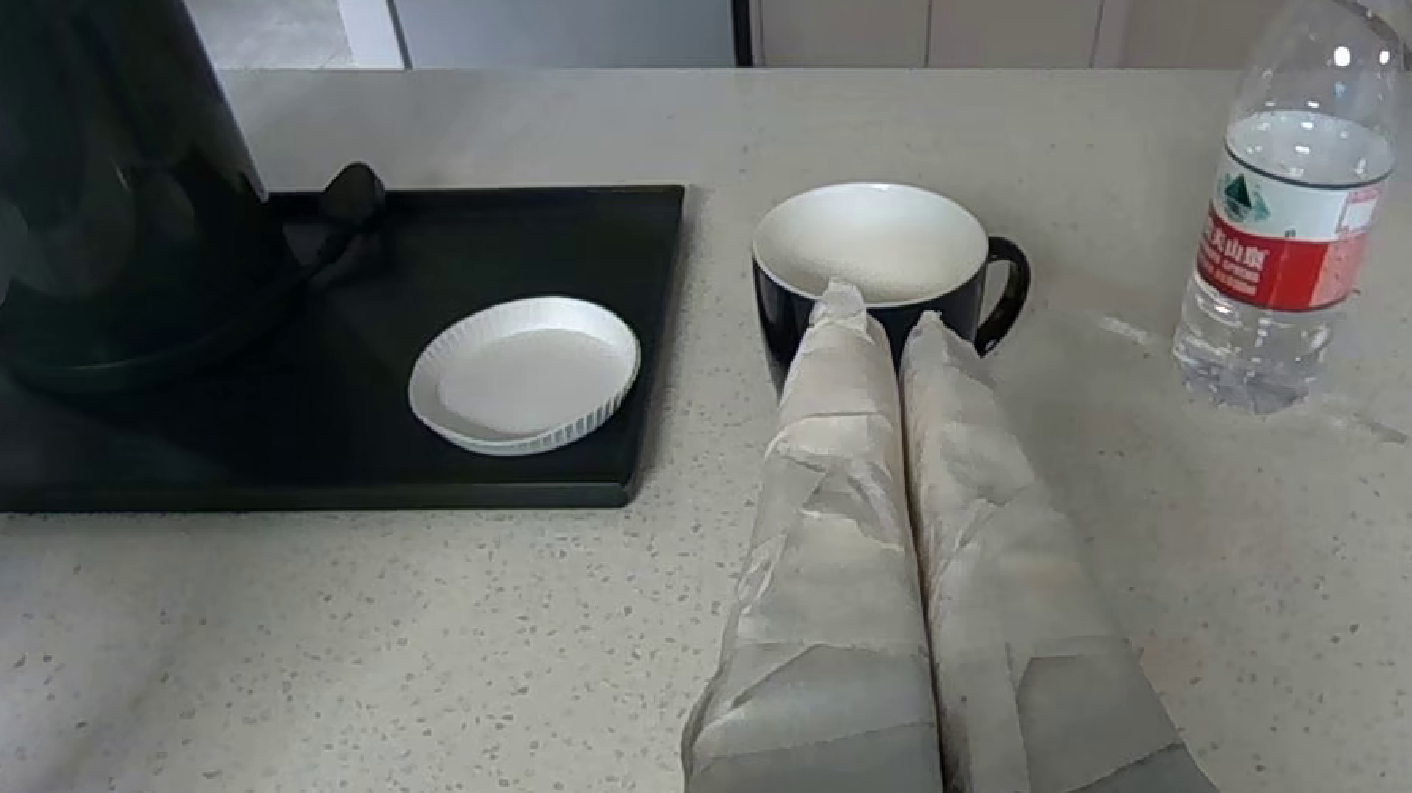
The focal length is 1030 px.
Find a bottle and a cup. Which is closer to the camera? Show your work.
Bottle: pixel (1327, 87), depth ≈ 35.7 cm
Cup: pixel (890, 238), depth ≈ 42.3 cm
Comparison: 35.7 < 42.3
Closer to the camera: bottle
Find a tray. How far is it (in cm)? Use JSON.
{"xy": [285, 432], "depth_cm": 44.5}
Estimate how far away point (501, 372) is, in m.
0.469
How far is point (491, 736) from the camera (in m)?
0.344
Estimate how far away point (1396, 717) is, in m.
0.346
